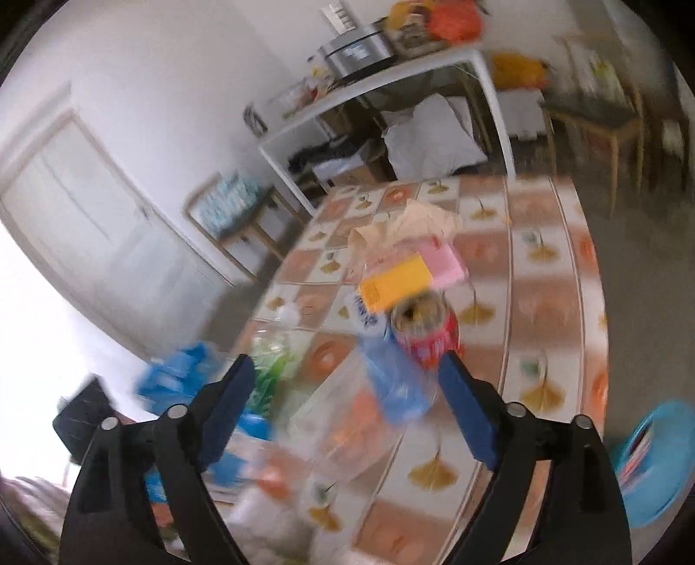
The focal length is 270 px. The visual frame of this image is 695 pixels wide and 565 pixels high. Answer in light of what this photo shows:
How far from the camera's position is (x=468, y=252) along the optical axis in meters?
0.38

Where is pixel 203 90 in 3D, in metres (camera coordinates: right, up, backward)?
(-1.113, 1.562, -1.467)

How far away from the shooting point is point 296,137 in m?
2.01

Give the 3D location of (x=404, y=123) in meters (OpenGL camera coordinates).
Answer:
(0.323, 0.887, -1.226)

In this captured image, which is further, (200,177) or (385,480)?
(200,177)

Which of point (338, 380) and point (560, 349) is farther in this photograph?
point (338, 380)

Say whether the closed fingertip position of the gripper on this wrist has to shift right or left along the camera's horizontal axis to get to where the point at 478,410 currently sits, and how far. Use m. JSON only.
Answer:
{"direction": "right", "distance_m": 0.045}

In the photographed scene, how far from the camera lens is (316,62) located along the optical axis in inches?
46.04

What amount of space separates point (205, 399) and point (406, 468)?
0.24 metres

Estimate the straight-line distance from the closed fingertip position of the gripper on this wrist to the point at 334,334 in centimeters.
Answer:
29.2

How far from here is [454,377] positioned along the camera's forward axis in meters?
0.10

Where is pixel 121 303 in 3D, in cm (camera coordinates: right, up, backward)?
(-150.0, -10.6, -133.8)

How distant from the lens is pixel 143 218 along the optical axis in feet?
4.71

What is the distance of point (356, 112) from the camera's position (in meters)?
1.76

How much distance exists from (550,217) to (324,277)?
1.412ft

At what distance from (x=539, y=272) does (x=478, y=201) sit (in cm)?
20.0

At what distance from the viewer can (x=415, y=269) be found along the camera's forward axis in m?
0.25

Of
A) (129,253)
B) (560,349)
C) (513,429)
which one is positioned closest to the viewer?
(513,429)

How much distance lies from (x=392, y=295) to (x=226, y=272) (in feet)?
6.18

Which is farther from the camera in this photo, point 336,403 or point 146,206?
point 146,206

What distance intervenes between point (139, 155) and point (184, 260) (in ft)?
2.84

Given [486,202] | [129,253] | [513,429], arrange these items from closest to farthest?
[513,429], [486,202], [129,253]

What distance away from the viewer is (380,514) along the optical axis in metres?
0.20

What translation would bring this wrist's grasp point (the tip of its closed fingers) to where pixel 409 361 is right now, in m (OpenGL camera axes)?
(0.071, -0.045, -0.153)

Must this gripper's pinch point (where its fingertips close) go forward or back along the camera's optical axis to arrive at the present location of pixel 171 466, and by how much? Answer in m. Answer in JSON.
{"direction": "back", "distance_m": 0.081}

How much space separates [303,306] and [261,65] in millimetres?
2607

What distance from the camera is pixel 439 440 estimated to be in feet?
0.77
